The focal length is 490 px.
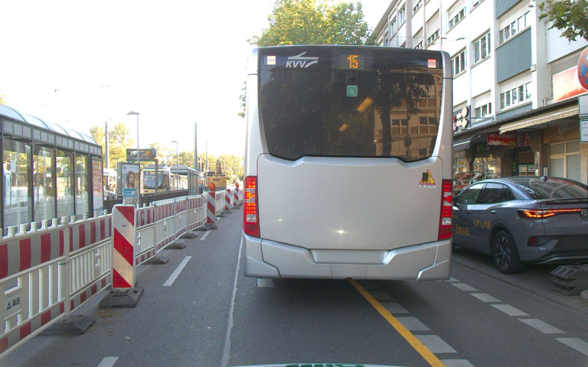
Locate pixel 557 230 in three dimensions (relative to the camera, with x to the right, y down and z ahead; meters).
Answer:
(4.05, 0.74, 7.73)

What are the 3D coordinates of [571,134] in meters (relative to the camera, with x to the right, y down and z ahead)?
(9.53, -1.54, 17.31)

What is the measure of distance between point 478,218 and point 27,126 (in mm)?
9238

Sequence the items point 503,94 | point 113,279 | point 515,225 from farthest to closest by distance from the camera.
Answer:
1. point 503,94
2. point 515,225
3. point 113,279

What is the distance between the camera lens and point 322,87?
572 centimetres

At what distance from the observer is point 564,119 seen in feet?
54.8

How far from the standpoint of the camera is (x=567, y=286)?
7.07 m

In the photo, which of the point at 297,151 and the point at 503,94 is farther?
the point at 503,94

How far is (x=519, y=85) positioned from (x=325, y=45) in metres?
17.4

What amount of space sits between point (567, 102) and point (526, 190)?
6954 millimetres

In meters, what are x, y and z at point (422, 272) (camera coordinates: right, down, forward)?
(1.43, 1.01, 5.72)

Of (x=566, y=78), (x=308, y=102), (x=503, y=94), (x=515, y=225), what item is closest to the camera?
(x=308, y=102)

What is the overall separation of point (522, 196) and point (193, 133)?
174 ft

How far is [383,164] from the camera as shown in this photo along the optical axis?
5702 millimetres

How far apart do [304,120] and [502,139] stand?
16467mm

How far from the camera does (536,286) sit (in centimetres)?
748

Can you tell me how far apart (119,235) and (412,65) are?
414 centimetres

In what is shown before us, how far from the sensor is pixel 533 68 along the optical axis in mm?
18931

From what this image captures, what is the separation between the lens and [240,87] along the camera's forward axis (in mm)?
45975

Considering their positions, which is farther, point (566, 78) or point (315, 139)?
point (566, 78)

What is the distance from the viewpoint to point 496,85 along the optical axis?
22378 mm

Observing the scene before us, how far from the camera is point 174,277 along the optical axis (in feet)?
26.1

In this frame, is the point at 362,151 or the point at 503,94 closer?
the point at 362,151
